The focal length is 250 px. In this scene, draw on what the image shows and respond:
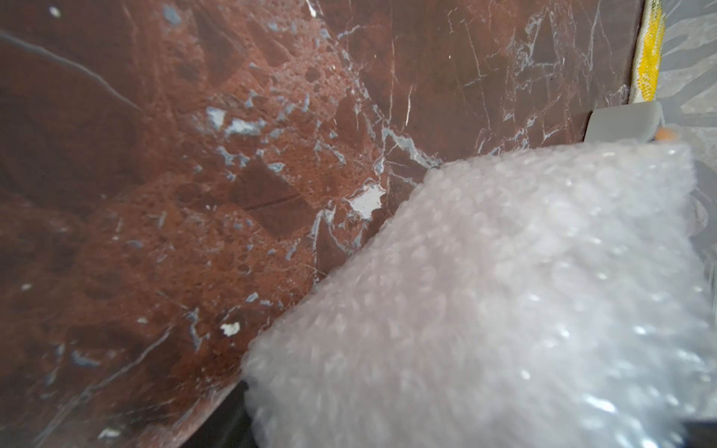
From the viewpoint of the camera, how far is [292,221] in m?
0.10

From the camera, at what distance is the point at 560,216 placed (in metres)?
0.06

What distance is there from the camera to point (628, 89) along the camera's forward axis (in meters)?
0.34

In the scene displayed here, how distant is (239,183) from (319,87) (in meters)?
0.05

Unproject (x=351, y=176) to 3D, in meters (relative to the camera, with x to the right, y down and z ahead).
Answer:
(-0.003, -0.021, 0.119)

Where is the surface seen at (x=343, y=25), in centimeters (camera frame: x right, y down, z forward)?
(-0.6, -8.3, 11.3)

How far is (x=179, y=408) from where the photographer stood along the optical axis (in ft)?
0.29

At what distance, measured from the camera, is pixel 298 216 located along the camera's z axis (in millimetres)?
107

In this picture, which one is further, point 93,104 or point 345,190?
point 345,190

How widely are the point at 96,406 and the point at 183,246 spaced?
50 millimetres

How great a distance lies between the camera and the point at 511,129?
0.632 feet

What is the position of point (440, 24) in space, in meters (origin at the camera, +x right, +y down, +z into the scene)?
(0.049, -0.108, 0.145)

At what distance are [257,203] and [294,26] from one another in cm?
6.9

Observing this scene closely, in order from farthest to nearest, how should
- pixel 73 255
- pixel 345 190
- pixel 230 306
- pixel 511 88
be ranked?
pixel 511 88
pixel 345 190
pixel 230 306
pixel 73 255

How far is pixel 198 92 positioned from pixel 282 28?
41 millimetres

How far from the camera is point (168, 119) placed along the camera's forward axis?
0.268ft

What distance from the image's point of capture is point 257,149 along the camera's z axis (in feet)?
0.32

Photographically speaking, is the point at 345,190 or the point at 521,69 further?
the point at 521,69

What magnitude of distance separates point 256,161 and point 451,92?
12.4 centimetres

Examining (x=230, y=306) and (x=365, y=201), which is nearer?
(x=230, y=306)

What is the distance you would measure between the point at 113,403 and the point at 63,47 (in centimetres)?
9.9

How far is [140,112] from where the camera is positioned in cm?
7.8

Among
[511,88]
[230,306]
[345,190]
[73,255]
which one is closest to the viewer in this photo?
[73,255]
